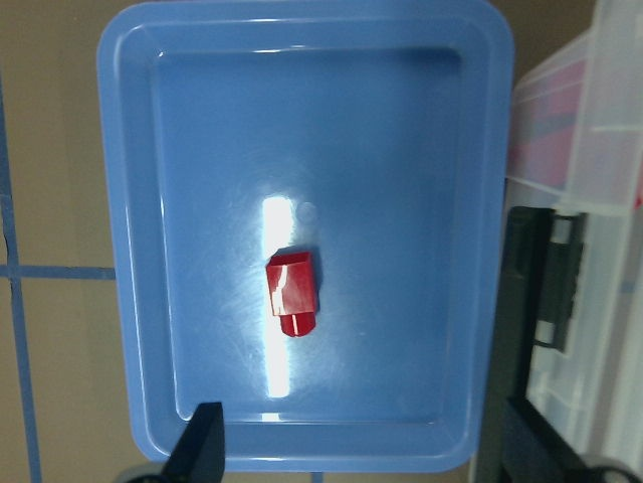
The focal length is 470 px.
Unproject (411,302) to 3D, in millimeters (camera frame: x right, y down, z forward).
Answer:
(65, 44, 348)

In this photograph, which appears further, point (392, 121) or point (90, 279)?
point (90, 279)

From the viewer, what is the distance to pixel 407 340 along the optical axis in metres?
0.354

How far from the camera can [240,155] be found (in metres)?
0.330

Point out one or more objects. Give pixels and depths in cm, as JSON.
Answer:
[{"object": "red block", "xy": [292, 292], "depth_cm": 32.0}, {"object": "blue tray", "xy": [182, 151], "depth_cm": 33.0}]

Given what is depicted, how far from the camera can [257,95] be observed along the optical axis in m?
0.321

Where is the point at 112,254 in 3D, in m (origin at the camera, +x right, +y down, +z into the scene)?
(-0.159, 0.008, 0.349)

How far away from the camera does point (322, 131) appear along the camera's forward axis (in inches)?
12.82

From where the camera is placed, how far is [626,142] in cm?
16.2

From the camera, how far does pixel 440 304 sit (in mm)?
348

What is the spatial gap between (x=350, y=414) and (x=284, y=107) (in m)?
0.238

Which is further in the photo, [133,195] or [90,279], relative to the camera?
[90,279]

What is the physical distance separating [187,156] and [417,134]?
0.163m

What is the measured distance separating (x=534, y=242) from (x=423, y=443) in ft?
0.722

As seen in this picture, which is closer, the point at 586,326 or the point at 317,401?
the point at 586,326

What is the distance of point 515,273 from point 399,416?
208 mm

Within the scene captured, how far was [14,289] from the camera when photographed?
1.175 ft

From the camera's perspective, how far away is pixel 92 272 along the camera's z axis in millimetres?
353
